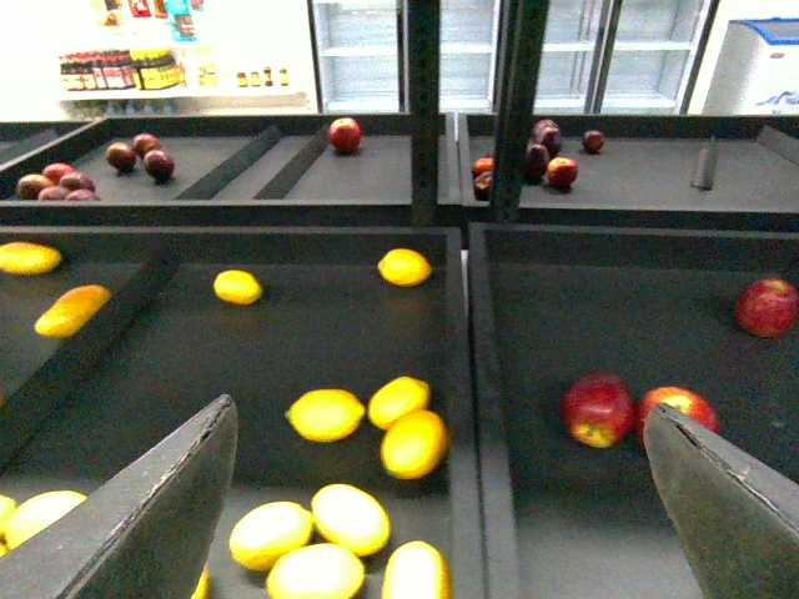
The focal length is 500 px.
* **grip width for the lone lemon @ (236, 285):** 3 inches.
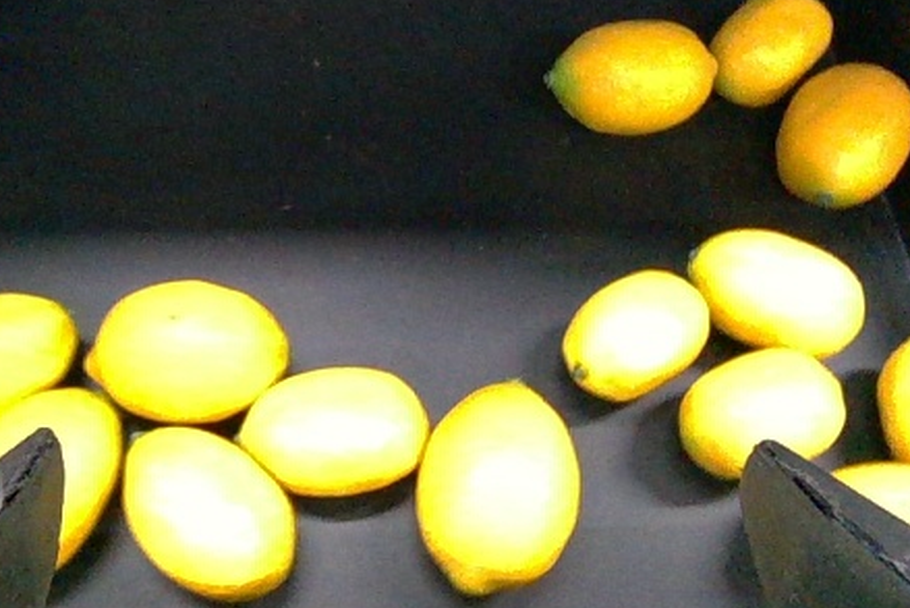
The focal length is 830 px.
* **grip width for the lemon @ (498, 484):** 3 inches.
